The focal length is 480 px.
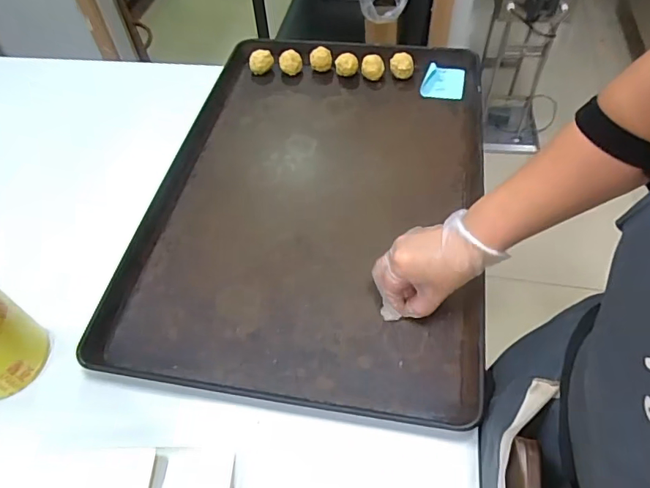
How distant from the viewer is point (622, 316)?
0.209m

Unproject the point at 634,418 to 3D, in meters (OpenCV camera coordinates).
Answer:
(0.133, 0.075, 0.206)

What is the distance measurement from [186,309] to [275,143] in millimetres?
292

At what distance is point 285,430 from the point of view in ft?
1.481

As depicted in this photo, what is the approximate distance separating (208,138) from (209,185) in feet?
0.386

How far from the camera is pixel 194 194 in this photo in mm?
641

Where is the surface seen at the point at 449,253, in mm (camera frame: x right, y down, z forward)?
(116, 9, 449)

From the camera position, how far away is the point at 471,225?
458 mm

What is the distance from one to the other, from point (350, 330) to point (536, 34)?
1.473m

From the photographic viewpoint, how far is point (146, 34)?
2.412m

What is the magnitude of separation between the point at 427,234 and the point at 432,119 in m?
0.325

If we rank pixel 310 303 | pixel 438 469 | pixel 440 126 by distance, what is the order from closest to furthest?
1. pixel 438 469
2. pixel 310 303
3. pixel 440 126

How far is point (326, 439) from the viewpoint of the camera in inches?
17.66

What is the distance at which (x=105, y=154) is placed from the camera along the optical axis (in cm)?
93.0

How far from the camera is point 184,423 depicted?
1.486 feet

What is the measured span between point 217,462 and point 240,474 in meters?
0.024

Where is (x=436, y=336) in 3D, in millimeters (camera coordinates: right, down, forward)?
(117, 97, 502)

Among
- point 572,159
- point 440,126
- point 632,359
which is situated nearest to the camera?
point 632,359

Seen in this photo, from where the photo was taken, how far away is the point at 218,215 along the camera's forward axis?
0.610 meters

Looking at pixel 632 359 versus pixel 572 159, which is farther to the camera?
pixel 572 159

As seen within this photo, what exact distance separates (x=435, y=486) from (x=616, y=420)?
0.829 ft

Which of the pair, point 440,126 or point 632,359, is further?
point 440,126

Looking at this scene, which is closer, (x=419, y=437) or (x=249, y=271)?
(x=419, y=437)
